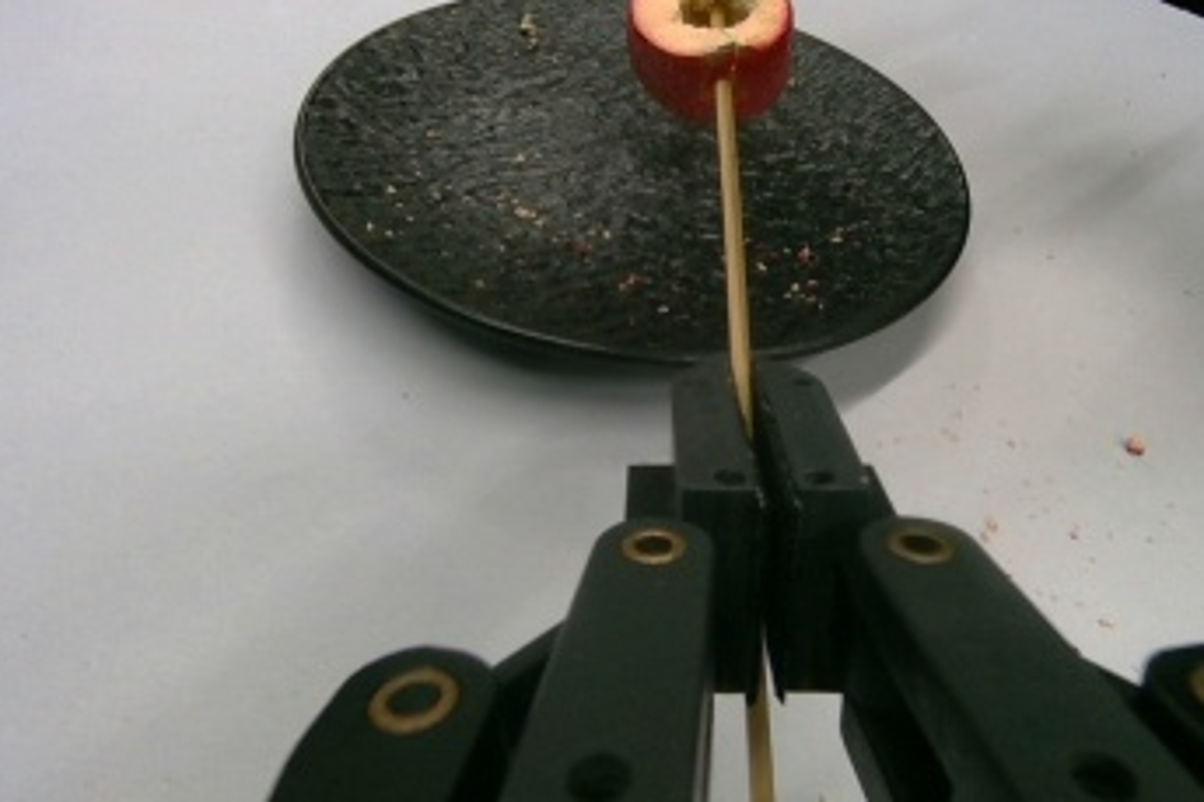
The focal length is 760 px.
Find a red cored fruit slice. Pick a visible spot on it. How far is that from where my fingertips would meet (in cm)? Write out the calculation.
Where the fingertips would meet: at (726, 432), depth ≈ 11.4 cm
Red cored fruit slice: at (691, 54), depth ≈ 13.3 cm
Forward = object depth - fingertip depth = 13.3 - 11.4 = 1.9 cm
Right of the fingertips ≈ -0.4 cm
Down from the fingertips ≈ -6.5 cm
Total distance = √(forward² + right² + down²) = √(1.9² + (-0.4)² + (-6.5)²) = 6.8 cm
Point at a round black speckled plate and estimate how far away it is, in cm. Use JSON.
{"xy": [509, 180], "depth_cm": 23.2}
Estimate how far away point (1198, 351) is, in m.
0.235
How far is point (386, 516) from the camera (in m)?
0.163
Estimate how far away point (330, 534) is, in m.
0.159
